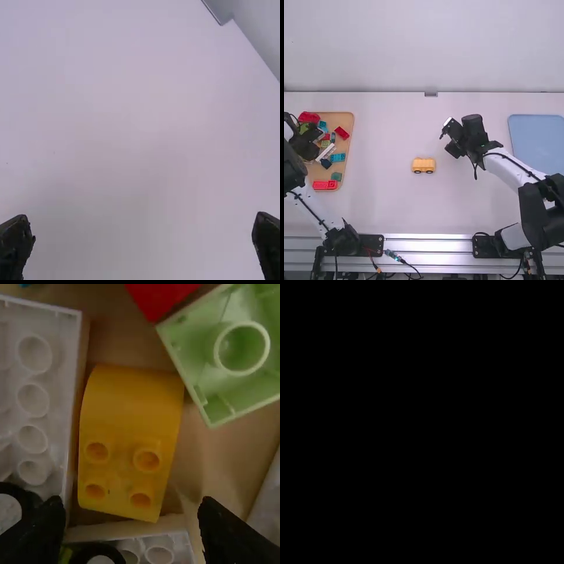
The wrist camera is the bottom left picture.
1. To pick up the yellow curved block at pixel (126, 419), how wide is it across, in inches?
1.2in, roughly.
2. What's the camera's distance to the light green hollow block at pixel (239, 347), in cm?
It's about 6.5cm away.
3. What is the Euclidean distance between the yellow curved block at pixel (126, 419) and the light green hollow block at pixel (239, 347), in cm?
Straight line: 3.9cm.
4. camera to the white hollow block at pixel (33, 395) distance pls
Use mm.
About 82mm.
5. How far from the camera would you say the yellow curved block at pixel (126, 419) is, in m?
The camera is 0.071m from the yellow curved block at pixel (126, 419).
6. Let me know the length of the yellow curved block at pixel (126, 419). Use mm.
It measures roughly 54mm.
